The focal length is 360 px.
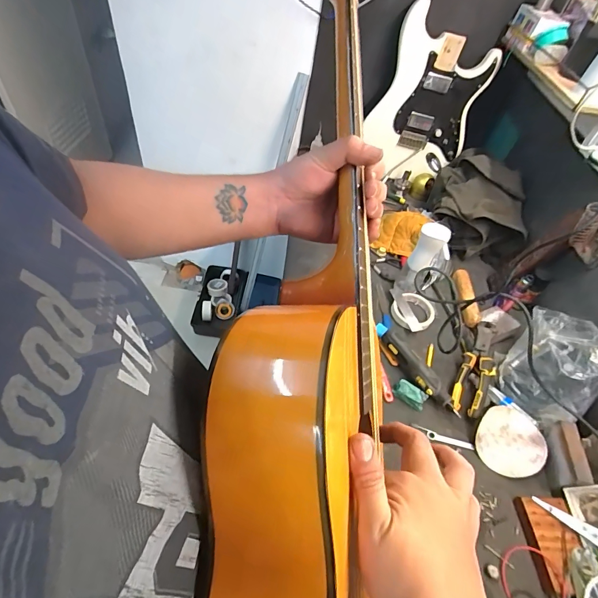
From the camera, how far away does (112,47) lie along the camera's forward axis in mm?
1948

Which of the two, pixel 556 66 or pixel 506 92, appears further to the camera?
pixel 506 92

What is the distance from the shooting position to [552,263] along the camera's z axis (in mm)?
811

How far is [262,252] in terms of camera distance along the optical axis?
1697 mm

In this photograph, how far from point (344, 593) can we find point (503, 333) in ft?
2.42

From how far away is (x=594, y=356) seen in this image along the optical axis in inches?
27.74

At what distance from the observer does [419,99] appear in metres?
1.04

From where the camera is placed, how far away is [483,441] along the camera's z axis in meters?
0.70

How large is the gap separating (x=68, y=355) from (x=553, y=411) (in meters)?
0.83

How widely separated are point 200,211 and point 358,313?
19.6 cm

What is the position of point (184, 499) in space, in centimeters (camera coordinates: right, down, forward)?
(-8.4, 14.3, 26.1)

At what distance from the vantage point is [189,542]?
26.0 cm

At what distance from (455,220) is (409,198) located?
204 mm

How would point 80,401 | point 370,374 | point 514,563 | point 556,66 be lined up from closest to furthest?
point 80,401, point 370,374, point 514,563, point 556,66

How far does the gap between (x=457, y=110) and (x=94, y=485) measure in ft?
3.94

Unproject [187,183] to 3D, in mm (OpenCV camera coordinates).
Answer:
(-122, -126, 377)

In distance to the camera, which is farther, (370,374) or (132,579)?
(370,374)

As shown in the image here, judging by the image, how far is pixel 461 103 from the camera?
103.1 centimetres

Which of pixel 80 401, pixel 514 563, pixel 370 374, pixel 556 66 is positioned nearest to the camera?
pixel 80 401

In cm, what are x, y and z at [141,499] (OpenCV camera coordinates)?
(-9.7, 12.1, 21.8)

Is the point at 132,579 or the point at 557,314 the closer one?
the point at 132,579

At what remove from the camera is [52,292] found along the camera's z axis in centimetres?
18.5

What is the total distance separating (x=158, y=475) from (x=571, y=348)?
761 millimetres
